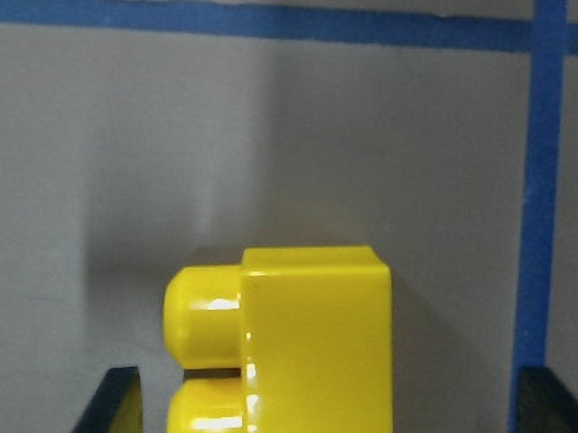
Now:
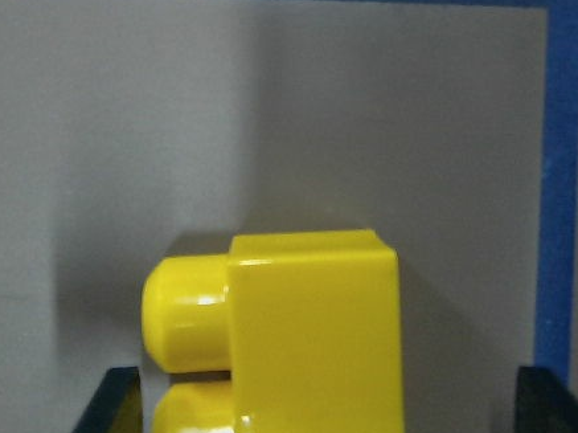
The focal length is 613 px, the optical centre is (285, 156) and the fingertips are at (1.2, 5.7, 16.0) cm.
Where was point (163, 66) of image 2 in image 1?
[186, 97]
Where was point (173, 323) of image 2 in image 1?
[191, 325]
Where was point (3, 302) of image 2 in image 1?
[37, 303]
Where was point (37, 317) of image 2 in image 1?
[67, 316]
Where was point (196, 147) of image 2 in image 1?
[214, 169]
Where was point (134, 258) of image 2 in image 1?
[156, 265]
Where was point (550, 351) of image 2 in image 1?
[528, 360]
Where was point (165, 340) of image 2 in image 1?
[184, 340]
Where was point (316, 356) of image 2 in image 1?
[316, 358]
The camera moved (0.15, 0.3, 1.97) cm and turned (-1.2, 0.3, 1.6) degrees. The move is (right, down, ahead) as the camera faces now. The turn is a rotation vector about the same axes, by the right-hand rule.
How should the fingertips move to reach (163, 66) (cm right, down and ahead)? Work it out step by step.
In image 1: (186, 97)
Lens distortion: small
Corrected for the turn = (186, 97) rotated by (1.2, -0.3, -1.6) degrees = (181, 87)
Disparity in y = 87 - 66 = 21 px
Pixels from centre = 87 - 156 = -69 px
Depth = (focal length · move down - pixels from centre · move ahead) / disparity = (613 · 0.3 - (-69) · 1.97) / 21 = (183.9 - (-135.93)) / 21 = 319.83 / 21 = 15.2 cm
Right of the camera = (x - centre x) · depth / focal length = (163 - 285) · 15.2 / 613 = -3.0 cm
Down from the camera = (y - centre y) · depth / focal length = (66 - 156) · 15.2 / 613 = -2.2 cm
Offset = (right, down, depth) - fingertips = (-3.0, -2.2, 15.2) - (1.2, 5.7, 16.0) = (-4.2, -7.9, -0.8) cm
If I closed now, would that point be between the fingertips? no
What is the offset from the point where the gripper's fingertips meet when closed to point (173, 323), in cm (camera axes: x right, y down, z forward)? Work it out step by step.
In image 1: (191, 325)
Lens distortion: small
Corrected for the turn = (191, 325) rotated by (1.2, -0.3, -1.6) degrees = (193, 314)
Disparity in x = 193 - 173 = 20 px
Pixels from centre = 193 - 285 = -92 px
Depth = (focal length · move right - pixels from centre · move ahead) / disparity = (613 · 0.15 - (-92) · 1.97) / 20 = (91.95 - (-181.24)) / 20 = 273.19 / 20 = 13.7 cm
Right of the camera = (x - centre x) · depth / focal length = (173 - 285) · 13.7 / 613 = -2.5 cm
Down from the camera = (y - centre y) · depth / focal length = (323 - 156) · 13.7 / 613 = 3.7 cm
Offset = (right, down, depth) - fingertips = (-2.5, 3.7, 13.7) - (1.2, 5.7, 16.0) = (-3.7, -2.0, -2.3) cm
If I closed now, would that point be between the fingertips? no
